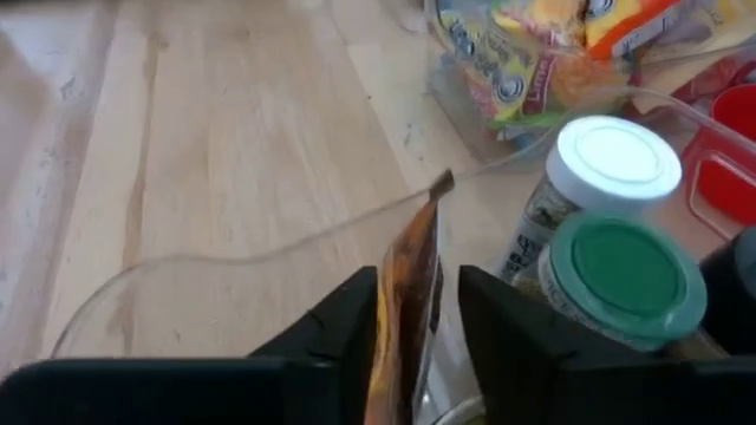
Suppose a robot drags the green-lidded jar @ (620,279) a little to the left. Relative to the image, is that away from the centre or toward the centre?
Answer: toward the centre
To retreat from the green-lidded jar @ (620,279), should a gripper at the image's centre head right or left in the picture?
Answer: left
